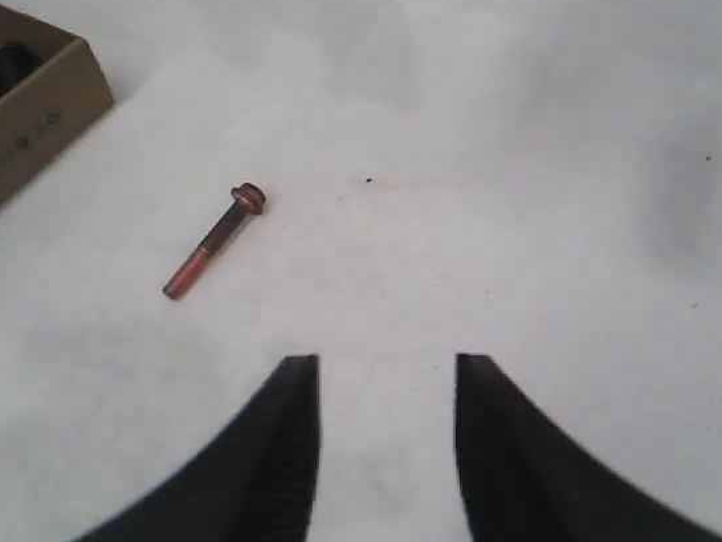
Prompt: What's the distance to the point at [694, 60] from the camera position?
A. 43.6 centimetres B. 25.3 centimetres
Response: A. 43.6 centimetres

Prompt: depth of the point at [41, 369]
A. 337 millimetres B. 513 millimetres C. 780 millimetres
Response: A. 337 millimetres

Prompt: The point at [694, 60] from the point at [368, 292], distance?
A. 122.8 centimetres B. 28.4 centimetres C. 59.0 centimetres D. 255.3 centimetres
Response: B. 28.4 centimetres

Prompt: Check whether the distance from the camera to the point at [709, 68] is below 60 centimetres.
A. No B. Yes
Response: B. Yes

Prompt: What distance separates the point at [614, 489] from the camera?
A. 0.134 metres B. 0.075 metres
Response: B. 0.075 metres

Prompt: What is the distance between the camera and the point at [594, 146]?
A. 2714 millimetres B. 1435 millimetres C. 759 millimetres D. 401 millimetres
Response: D. 401 millimetres

